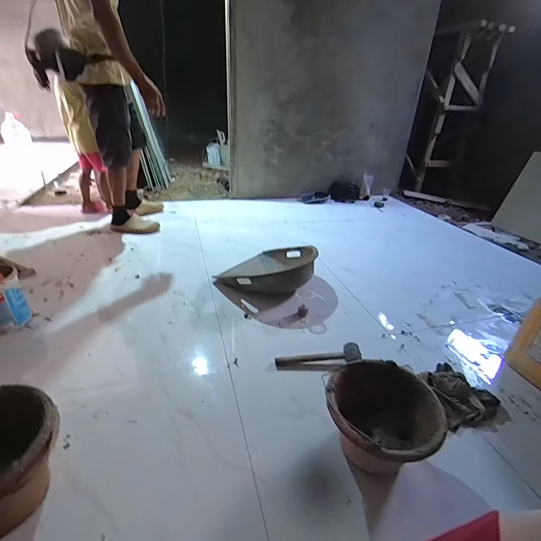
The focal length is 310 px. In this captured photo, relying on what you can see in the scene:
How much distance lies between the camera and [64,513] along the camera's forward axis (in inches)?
24.88

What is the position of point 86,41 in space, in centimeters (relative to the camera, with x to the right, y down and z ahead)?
(-83.5, -104.0, 143.0)

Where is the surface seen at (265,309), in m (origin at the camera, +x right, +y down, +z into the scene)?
(-0.020, 0.159, 1.274)

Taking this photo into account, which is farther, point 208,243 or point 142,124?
point 142,124

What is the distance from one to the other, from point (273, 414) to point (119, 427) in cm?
39.9

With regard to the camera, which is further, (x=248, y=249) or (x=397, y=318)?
(x=248, y=249)

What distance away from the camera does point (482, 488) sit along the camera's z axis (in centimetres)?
70.6

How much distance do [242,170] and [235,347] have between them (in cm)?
178.8

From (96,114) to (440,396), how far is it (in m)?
1.91

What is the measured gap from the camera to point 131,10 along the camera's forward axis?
5.951ft

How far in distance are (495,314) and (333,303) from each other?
26.89 inches

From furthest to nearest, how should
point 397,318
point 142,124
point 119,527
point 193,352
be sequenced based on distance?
point 142,124, point 397,318, point 193,352, point 119,527

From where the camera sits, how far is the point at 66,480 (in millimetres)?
687

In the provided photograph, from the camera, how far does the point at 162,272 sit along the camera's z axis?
1.50 meters

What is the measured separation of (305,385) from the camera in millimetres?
950

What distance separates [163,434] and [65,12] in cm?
175.6

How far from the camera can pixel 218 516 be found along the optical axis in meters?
0.64

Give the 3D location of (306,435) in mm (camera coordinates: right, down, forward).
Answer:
(92, 421, 805)

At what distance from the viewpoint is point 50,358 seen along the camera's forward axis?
1.05 metres

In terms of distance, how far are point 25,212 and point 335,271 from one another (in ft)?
6.88

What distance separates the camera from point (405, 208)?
2608 mm

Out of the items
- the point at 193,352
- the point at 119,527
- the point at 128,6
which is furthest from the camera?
the point at 128,6

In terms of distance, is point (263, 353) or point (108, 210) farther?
point (108, 210)
